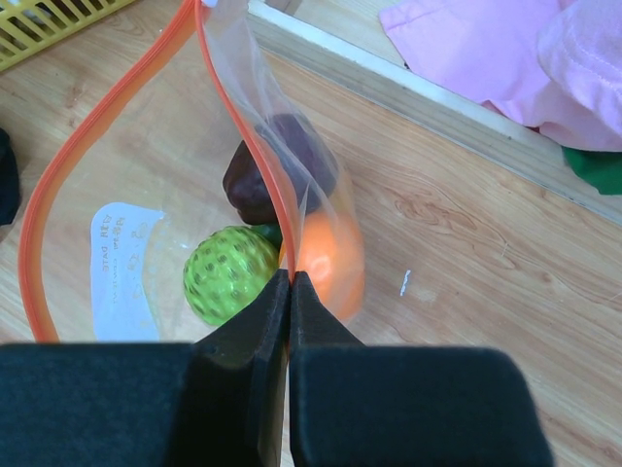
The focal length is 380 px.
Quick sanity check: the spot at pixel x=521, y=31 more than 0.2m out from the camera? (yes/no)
yes
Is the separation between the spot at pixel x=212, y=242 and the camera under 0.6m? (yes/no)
yes
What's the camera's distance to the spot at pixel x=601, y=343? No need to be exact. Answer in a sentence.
The z-distance from the camera to the spot at pixel x=601, y=343 is 0.35m.
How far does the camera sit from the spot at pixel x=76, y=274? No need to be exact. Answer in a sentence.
From the lens, the spot at pixel x=76, y=274 is about 0.38m away.
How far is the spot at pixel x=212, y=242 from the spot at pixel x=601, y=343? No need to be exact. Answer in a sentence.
The distance of the spot at pixel x=212, y=242 from the spot at pixel x=601, y=343 is about 0.37m.
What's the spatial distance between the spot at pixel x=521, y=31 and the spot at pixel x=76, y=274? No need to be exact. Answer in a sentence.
The distance from the spot at pixel x=521, y=31 to the spot at pixel x=76, y=274 is 0.52m.
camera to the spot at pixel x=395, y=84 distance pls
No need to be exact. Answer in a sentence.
Looking through the camera, the spot at pixel x=395, y=84 is about 0.35m away.
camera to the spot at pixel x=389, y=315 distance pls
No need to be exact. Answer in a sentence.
From the viewpoint of this photo, the spot at pixel x=389, y=315 is 0.36m away.
